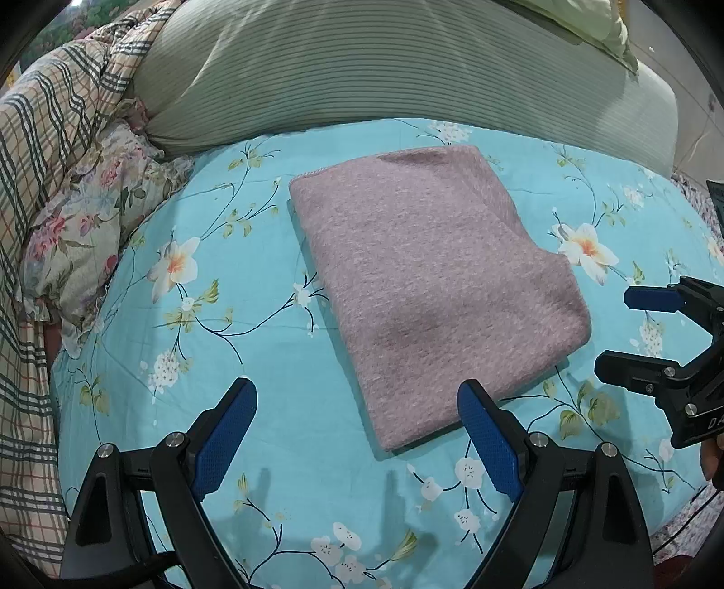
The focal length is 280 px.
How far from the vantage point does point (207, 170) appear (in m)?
0.41

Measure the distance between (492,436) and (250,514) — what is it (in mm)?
214

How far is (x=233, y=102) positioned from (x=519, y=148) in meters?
0.51

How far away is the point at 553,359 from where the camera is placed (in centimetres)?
19.5

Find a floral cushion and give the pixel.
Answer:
(86, 226)

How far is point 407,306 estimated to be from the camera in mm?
218

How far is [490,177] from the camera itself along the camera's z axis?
0.917ft

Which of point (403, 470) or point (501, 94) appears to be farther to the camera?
point (501, 94)

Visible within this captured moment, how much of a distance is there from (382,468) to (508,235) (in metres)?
0.25

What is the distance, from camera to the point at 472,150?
292 millimetres

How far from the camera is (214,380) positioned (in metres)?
0.24

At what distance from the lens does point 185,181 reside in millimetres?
420

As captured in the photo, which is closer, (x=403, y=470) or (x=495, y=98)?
(x=403, y=470)

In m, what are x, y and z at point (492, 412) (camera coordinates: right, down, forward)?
(0.046, 0.037, 0.082)

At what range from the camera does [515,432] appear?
2.79 inches

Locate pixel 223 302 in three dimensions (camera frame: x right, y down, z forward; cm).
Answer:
(-15.0, -0.2, 28.9)

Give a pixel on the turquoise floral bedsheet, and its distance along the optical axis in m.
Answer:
(217, 362), 0.254 m

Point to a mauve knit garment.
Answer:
[434,281]

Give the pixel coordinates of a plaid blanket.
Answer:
[50,136]

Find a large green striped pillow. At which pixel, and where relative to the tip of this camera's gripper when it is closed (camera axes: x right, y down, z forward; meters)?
[384, 68], offset (0.046, -0.416, 0.199)

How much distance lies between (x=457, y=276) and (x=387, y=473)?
0.575 feet

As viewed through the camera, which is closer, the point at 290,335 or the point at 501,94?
the point at 290,335
